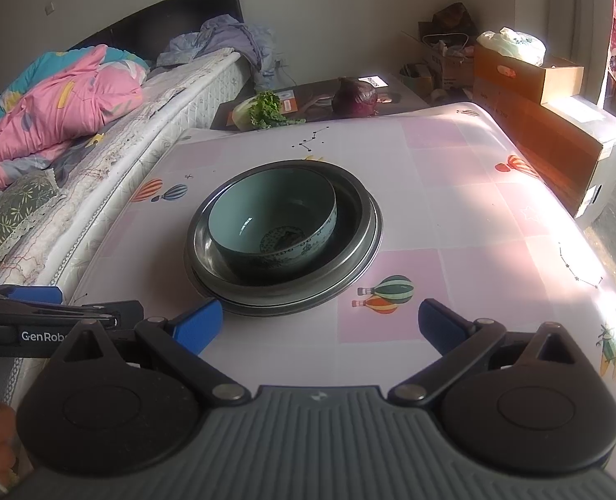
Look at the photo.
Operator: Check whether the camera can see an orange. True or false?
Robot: False
Operator: Give a pixel on a metal bowl, and its distance along the optical axis in cm.
Robot: 352,242, 24.3 cm
